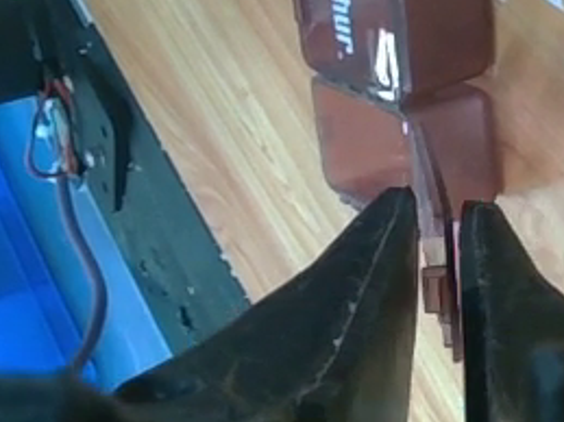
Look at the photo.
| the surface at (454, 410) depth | 0.040 m |
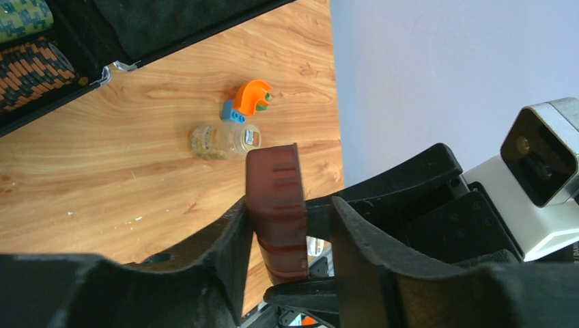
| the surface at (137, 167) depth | 0.346 m |
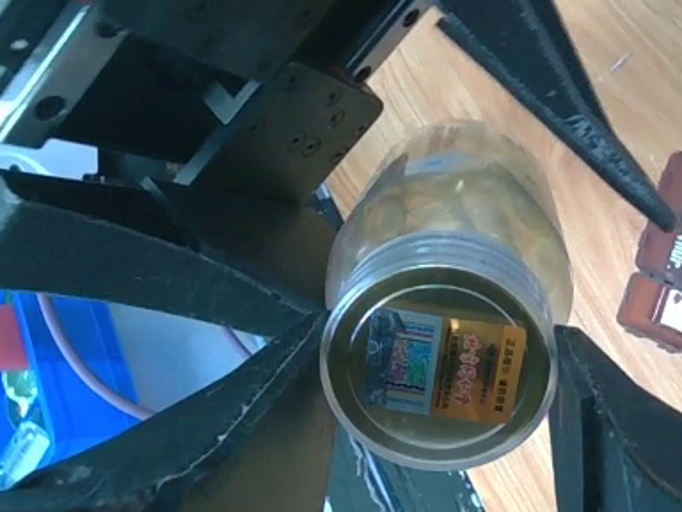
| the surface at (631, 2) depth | 0.369 m |
